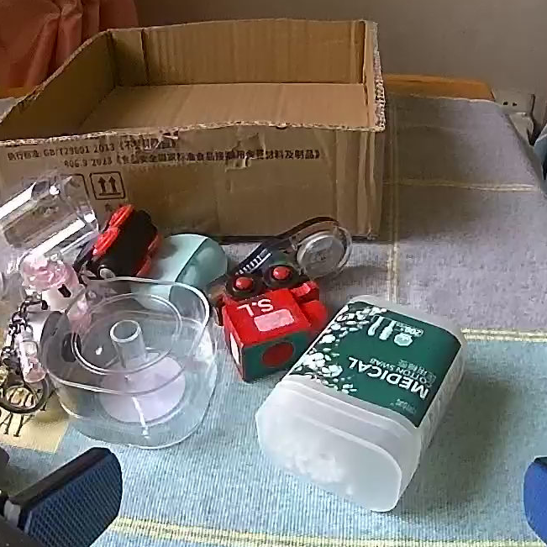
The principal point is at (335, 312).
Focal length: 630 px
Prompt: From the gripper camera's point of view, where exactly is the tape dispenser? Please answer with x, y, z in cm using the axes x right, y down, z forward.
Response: (-0.6, -3.5, 33.5)

